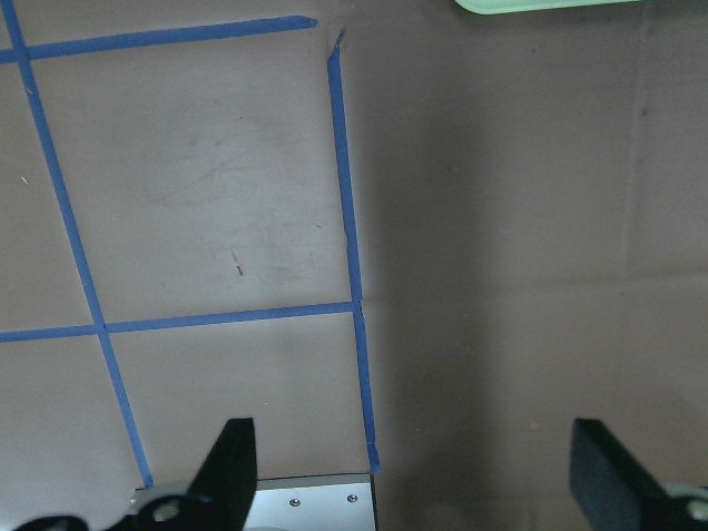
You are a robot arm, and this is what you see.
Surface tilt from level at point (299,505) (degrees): 2
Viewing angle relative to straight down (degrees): 22
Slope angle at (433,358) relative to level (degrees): 0
